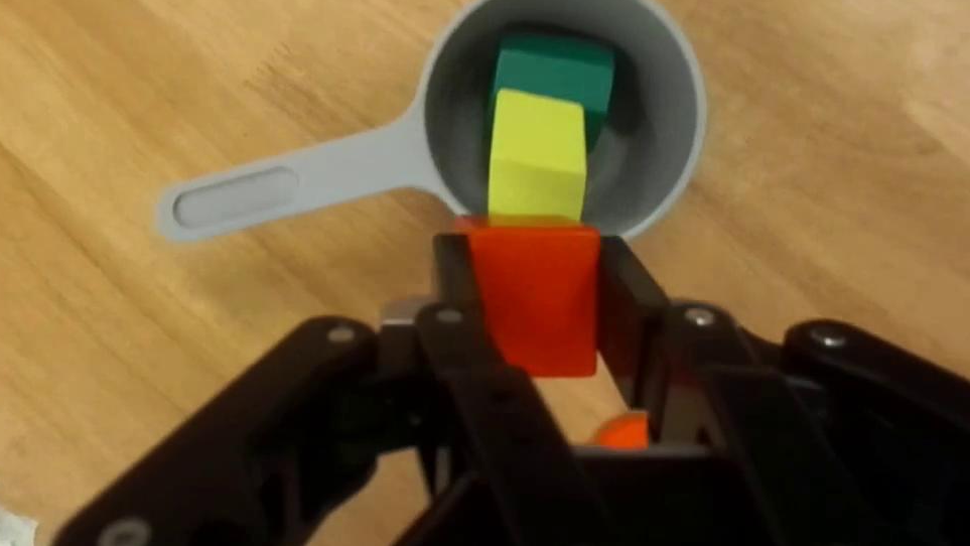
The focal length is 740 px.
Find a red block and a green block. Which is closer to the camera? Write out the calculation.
Red block: pixel (537, 302), depth ≈ 16.0 cm
Green block: pixel (555, 72), depth ≈ 23.8 cm
Comparison: 16.0 < 23.8
Answer: red block
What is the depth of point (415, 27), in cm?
28.2
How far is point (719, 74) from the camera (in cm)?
27.7
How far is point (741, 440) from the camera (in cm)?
8.9
